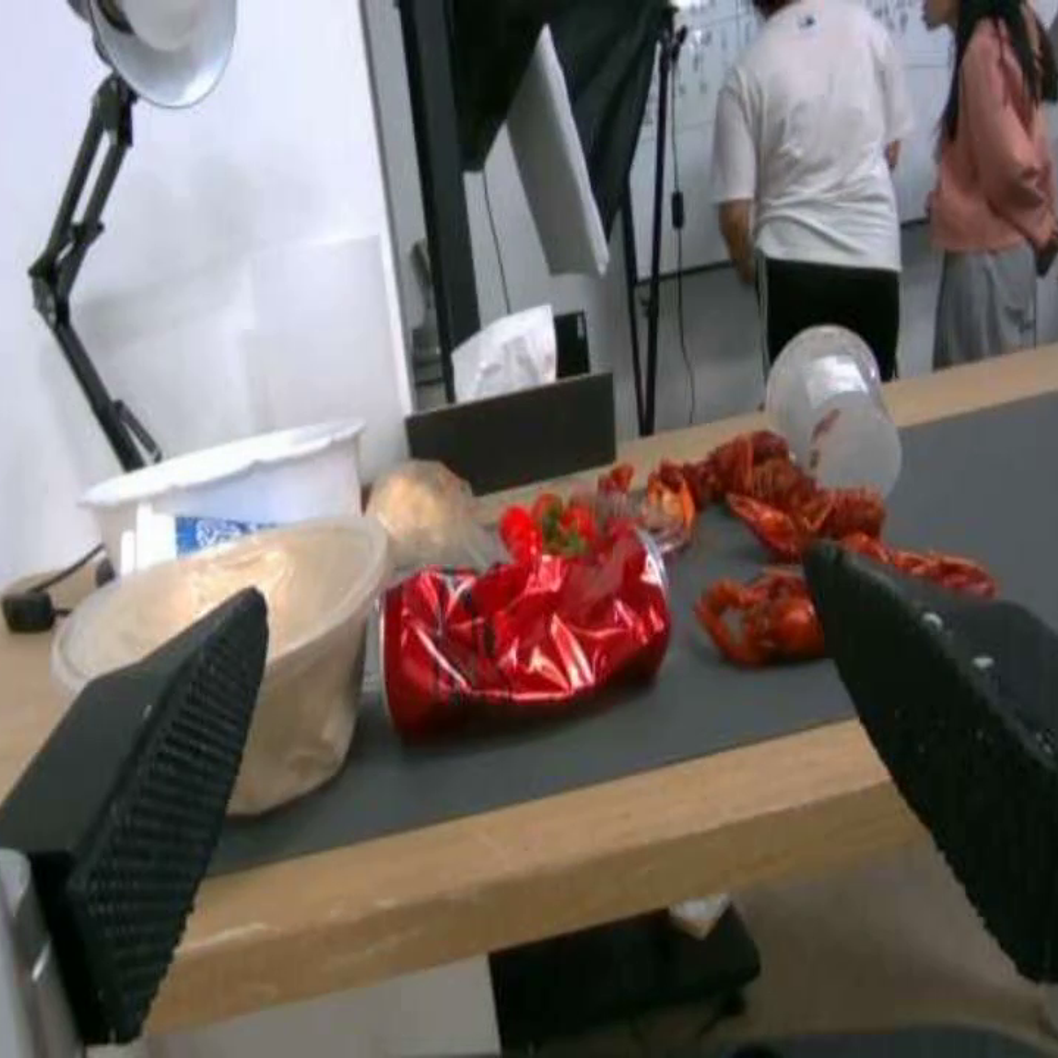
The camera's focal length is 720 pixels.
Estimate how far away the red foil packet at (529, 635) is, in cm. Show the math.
Actual span ≈ 12.5 cm
Edges: (384, 662), (667, 610)
Span in the image = √((667 - 384)² + (662 - 610)²) = 288 px
Distance = focal length × actual span / span in the image = 720 × 12.5 / 288 = 31.2 cm
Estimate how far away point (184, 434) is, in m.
0.843
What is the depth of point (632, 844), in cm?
24.0
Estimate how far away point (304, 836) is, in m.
0.277
